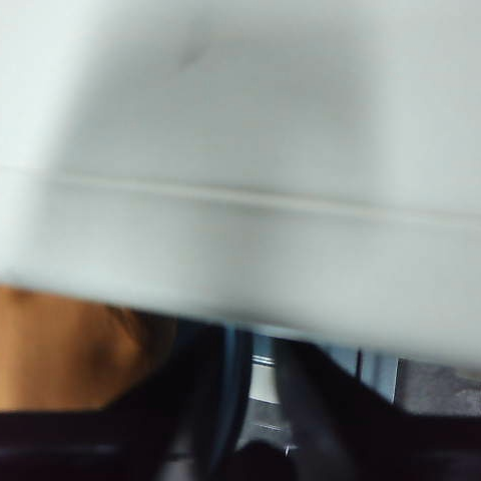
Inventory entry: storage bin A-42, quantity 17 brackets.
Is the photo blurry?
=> Yes, much of it is.
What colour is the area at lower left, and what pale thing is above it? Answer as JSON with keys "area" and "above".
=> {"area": "orange-brown", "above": "large white surface"}
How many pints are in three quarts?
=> There are six pints in three quarts.
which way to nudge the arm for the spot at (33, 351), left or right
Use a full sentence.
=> For alignment with the spot at (33, 351), the direction of travel is left.
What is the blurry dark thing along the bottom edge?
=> Probably part of the gripper
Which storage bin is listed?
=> A-42
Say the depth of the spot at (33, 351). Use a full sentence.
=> From where the picture was taken, the spot at (33, 351) is about 0.112 m away.
